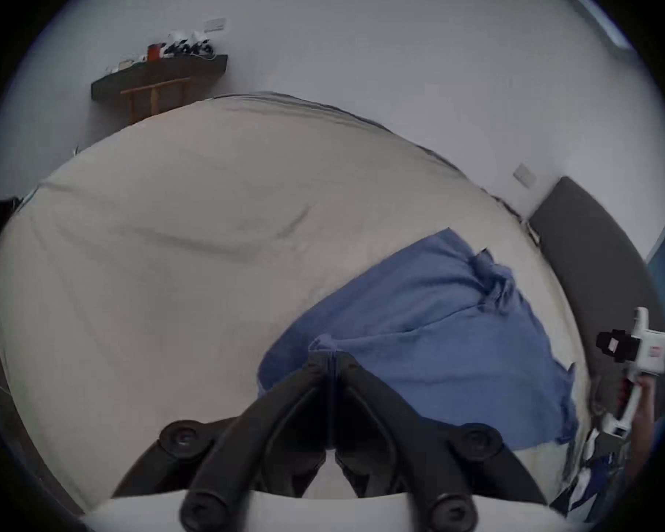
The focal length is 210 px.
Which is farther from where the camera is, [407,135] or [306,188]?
[407,135]

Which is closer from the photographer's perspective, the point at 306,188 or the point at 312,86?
the point at 306,188

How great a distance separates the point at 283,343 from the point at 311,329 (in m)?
0.029

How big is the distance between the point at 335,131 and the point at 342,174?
351 mm

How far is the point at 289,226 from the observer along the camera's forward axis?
0.271 m

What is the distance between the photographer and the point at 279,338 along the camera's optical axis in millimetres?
178

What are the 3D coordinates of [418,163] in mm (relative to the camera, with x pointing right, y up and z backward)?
(341, 402, -715)

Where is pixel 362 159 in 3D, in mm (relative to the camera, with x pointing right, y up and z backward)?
(81, 292, -519)

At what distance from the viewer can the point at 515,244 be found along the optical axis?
0.613m

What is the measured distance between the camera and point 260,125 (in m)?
0.501

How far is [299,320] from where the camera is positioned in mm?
192

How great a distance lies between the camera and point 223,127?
1.441 ft

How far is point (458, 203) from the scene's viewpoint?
1.927 ft

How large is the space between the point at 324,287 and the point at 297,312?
4.4 centimetres

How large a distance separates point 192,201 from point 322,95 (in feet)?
3.608

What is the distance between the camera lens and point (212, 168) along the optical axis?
0.305 m

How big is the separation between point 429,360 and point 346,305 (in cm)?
11.6

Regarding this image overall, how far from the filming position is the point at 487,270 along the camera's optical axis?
0.331 meters

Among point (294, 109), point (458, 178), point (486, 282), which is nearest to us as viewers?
point (486, 282)

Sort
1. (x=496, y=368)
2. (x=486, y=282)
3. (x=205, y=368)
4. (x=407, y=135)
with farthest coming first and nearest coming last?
(x=407, y=135) > (x=486, y=282) > (x=496, y=368) > (x=205, y=368)

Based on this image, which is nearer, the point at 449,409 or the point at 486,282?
the point at 449,409

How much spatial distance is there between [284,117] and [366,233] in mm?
599

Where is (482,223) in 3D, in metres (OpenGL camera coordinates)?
(0.492, 0.139, -0.563)
